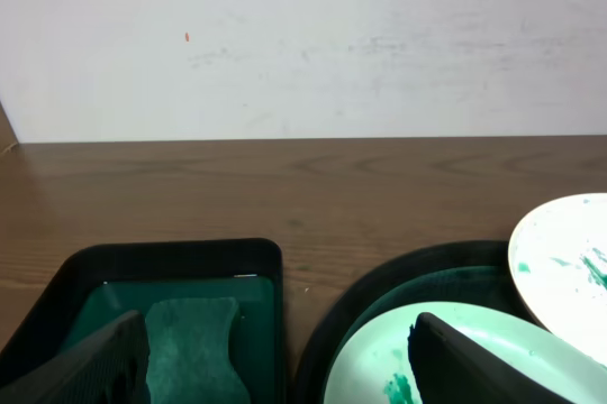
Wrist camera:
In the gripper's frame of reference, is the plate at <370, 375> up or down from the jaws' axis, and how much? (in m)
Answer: 0.142 metres down
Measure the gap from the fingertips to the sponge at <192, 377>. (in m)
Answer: 0.170 metres
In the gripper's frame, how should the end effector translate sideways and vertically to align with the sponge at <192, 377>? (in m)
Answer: 0.055 metres to the left / 0.133 metres down
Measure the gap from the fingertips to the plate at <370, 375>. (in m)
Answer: 0.185 metres
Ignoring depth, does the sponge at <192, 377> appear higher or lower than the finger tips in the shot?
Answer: lower
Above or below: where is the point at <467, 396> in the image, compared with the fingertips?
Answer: below
